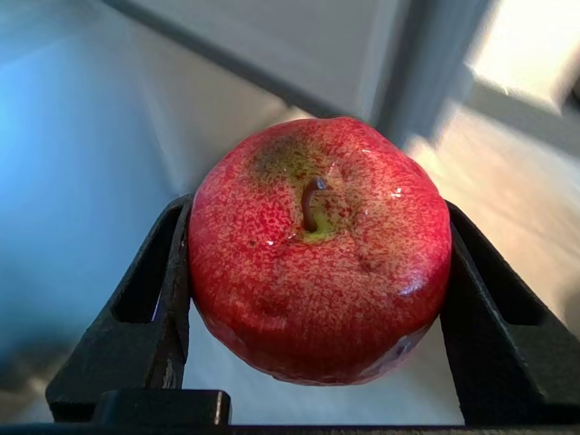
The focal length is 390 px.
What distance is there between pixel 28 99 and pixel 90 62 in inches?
4.72

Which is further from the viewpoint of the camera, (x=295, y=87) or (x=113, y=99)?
(x=113, y=99)

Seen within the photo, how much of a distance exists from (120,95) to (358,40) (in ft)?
1.933

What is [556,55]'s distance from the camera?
1.478ft

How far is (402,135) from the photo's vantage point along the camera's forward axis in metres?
0.338

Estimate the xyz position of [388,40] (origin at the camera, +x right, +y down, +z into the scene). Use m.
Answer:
(0.071, -0.129, 0.287)

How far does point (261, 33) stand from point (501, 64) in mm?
273

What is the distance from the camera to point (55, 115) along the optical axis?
25.93 inches

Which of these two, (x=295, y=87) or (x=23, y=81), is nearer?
(x=295, y=87)

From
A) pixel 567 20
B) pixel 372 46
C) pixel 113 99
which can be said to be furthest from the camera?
pixel 113 99

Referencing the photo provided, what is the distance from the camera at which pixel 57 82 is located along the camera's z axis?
2.072 feet

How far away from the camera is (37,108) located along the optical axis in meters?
0.628

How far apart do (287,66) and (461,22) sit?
161 mm

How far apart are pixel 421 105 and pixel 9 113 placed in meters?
0.614

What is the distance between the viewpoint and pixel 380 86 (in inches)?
12.51

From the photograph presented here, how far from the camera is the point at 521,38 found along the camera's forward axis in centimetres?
46.5

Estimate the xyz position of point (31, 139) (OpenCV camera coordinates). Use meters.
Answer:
(-0.437, -0.131, 0.647)

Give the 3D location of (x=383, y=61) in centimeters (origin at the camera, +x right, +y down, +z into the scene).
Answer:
(7.1, -11.9, 30.2)

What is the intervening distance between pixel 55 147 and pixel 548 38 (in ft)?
2.482

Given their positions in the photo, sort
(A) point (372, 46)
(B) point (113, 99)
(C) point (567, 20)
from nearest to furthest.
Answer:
1. (A) point (372, 46)
2. (C) point (567, 20)
3. (B) point (113, 99)

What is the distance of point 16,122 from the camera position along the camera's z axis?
24.10 inches

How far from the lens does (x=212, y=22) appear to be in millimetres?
402
